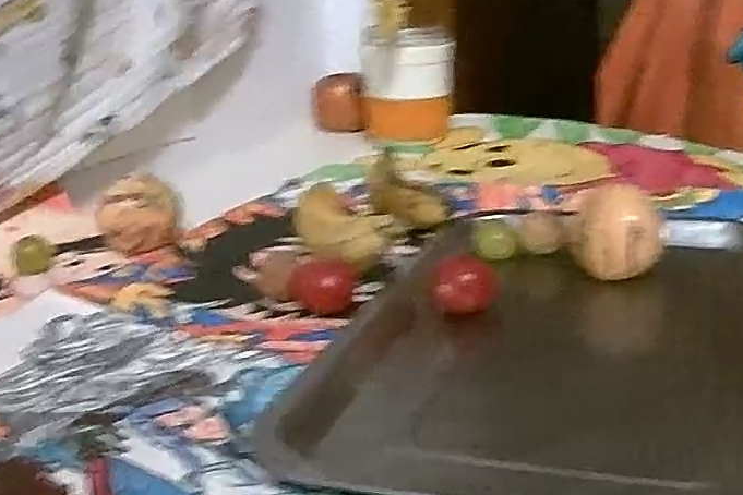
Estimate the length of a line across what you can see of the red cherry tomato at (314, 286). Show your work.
Actual size ≈ 3.3 cm
Opposite edges: (288, 285), (354, 290)
Apparent size = √((354 − 288)² + (290 − 285)²) = 66 px
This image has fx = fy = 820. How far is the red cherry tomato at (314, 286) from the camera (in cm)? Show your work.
Distance from the camera = focal length × actual size / apparent size = 820 × 3.3 / 66 = 41.0 cm
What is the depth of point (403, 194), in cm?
51.4
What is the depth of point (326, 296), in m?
0.40
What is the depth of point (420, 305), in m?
0.41
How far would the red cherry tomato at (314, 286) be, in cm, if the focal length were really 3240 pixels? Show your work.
Distance from the camera = focal length × actual size / apparent size = 3240 × 3.3 / 66 = 162.0 cm
